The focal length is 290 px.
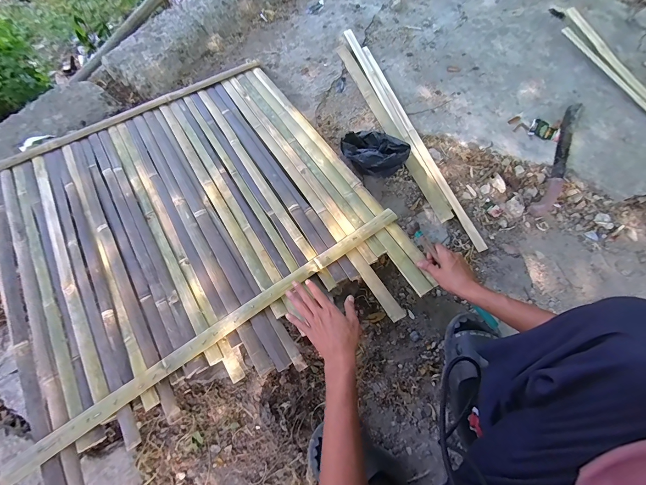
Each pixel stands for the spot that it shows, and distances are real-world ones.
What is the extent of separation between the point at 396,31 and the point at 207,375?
1341mm

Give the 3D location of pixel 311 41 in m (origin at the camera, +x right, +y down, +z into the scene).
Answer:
(-0.044, -0.792, 1.156)

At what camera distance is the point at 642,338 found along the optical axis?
0.882 feet

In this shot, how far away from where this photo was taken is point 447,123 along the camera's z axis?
935 millimetres

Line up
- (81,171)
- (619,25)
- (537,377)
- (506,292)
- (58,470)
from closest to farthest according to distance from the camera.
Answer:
(537,377) → (58,470) → (506,292) → (81,171) → (619,25)

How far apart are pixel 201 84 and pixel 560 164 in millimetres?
1194

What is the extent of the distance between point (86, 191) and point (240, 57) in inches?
29.88

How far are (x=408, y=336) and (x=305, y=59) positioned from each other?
104.8 centimetres

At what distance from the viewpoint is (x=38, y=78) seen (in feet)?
4.033

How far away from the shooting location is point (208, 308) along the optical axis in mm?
679

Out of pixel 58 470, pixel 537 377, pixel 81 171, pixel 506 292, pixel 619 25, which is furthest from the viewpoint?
pixel 619 25

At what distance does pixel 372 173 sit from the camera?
881 mm

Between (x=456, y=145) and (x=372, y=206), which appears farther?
(x=456, y=145)

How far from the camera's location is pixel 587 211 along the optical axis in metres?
0.803

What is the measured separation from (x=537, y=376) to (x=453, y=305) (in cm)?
40.4

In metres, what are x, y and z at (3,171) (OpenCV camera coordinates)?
(-0.970, -0.217, 0.890)

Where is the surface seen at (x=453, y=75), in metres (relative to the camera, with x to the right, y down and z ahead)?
(0.456, -0.581, 1.020)

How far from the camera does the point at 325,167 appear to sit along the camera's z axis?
83.6cm

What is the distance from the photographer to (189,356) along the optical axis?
0.627 meters

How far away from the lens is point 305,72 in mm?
1097

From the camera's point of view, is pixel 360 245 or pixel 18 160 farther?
pixel 18 160

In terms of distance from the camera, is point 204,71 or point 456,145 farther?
point 204,71

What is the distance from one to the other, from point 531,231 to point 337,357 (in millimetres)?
671
